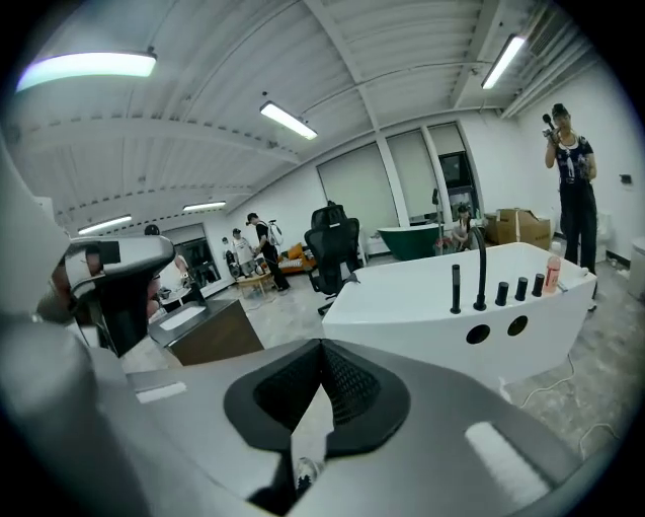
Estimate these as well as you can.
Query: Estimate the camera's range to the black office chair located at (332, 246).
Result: around 1.33 m
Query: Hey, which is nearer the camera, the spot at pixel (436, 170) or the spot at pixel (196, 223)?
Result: the spot at pixel (436, 170)
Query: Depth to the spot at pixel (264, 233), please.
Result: around 2.69 m
